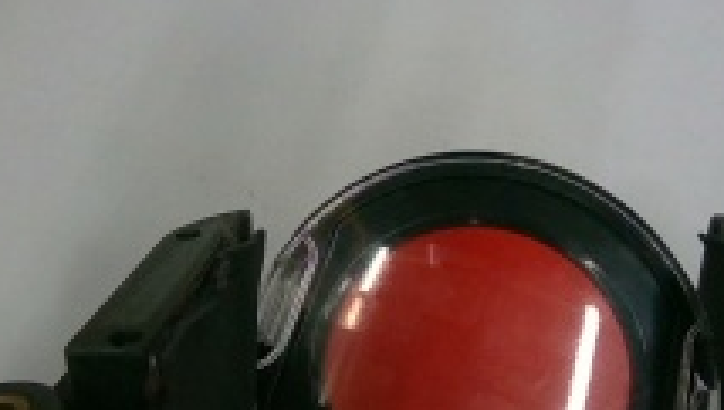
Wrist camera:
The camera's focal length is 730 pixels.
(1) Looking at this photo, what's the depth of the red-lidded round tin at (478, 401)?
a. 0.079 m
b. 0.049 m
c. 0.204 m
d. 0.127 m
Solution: a
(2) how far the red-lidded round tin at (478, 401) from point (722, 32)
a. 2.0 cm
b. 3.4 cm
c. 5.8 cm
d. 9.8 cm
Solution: d
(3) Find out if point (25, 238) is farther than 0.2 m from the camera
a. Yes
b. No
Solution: b
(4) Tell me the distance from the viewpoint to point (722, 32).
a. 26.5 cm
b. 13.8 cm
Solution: b
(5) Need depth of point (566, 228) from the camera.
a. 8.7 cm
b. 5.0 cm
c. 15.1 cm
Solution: a
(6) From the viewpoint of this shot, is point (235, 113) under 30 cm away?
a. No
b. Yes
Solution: b
